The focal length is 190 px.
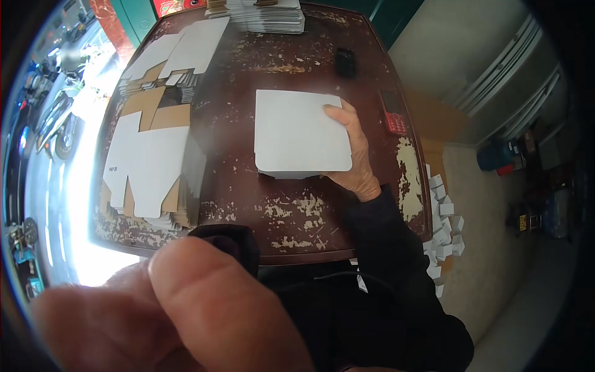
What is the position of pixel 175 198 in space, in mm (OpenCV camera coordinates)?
(-163, 18, 229)

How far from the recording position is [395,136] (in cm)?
41.3

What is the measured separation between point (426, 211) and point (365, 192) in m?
0.246

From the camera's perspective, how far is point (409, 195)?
1.281ft

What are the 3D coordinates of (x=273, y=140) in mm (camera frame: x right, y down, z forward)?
(-22, -49, 205)

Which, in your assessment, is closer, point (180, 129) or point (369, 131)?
point (180, 129)

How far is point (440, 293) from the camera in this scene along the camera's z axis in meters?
1.023

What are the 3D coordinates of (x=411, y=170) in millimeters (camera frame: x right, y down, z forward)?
(287, -37, 403)

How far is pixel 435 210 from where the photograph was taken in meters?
1.040

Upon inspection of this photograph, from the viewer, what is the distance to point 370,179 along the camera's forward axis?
269 mm

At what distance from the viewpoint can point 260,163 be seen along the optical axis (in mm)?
198

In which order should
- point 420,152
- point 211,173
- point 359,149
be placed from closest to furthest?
1. point 359,149
2. point 211,173
3. point 420,152

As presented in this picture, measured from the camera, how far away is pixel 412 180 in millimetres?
398

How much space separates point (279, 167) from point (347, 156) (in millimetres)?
83

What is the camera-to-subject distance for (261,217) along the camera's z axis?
1.114 ft

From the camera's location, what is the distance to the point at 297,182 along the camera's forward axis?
1.180ft

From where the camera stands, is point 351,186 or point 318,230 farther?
point 318,230

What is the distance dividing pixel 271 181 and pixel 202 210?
0.141 metres

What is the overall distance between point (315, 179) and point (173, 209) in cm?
25.4

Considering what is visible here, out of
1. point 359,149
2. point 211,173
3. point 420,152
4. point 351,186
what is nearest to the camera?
point 359,149

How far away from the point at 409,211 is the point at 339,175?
25.9 cm

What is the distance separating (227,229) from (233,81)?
0.363m
